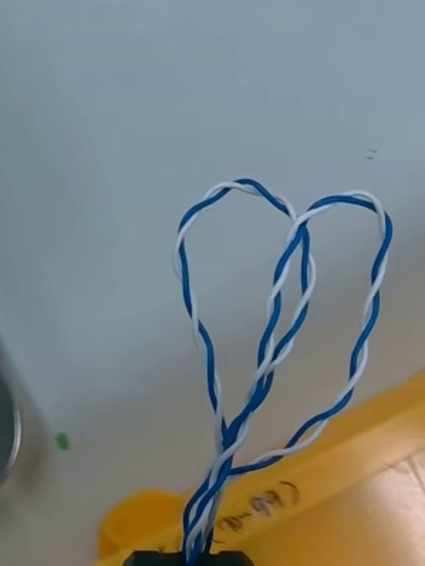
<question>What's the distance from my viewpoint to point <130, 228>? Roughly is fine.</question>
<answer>25 centimetres.</answer>
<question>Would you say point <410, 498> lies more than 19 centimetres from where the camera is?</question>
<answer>Yes.</answer>
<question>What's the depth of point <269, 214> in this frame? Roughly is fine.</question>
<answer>26 centimetres.</answer>
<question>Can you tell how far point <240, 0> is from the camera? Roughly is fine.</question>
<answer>25 centimetres.</answer>
